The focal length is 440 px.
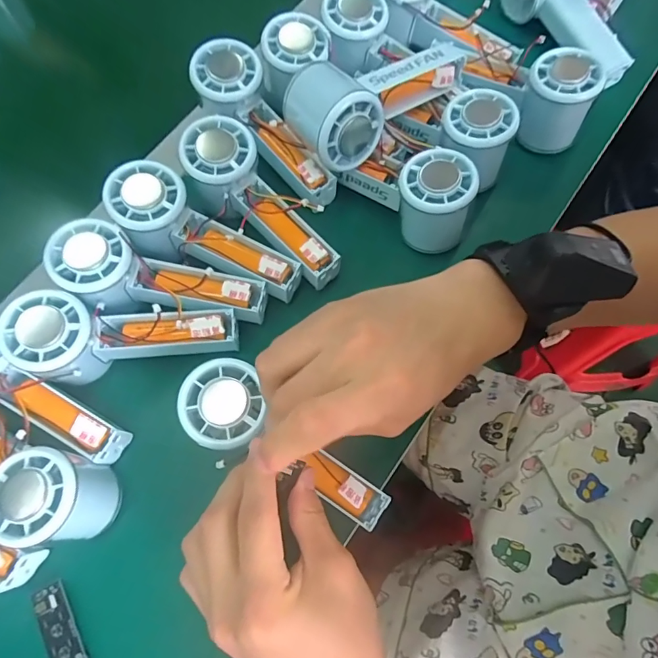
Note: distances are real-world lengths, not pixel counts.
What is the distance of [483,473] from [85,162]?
44.65 inches

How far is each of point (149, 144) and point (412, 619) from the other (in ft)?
4.011

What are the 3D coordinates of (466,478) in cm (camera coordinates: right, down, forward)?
(15.7, 17.2, 48.3)

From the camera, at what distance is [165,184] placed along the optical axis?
34.3 centimetres

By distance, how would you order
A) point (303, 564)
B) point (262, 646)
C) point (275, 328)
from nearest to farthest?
point (262, 646) < point (303, 564) < point (275, 328)

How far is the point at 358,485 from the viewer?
0.930 feet

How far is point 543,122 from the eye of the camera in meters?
0.385

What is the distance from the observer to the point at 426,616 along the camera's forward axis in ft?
1.387

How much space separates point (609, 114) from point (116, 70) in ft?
3.463

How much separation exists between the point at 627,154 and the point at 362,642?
0.682 metres

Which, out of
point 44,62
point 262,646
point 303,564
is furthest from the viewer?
point 44,62

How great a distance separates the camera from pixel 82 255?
32.1cm

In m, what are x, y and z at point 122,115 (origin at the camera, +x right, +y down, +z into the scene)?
(-0.501, -0.510, 1.152)

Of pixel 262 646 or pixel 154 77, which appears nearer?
pixel 262 646

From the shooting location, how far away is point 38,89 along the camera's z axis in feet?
3.523

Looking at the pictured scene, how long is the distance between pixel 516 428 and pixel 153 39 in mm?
1089

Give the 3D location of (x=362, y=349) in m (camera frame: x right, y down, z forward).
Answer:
(0.016, 0.011, 0.208)

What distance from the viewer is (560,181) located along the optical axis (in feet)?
1.367

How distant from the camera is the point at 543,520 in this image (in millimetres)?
435

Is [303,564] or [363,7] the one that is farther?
[363,7]

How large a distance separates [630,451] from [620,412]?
4.1 centimetres

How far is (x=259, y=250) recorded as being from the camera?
354 mm

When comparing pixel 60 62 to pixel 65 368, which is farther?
pixel 60 62
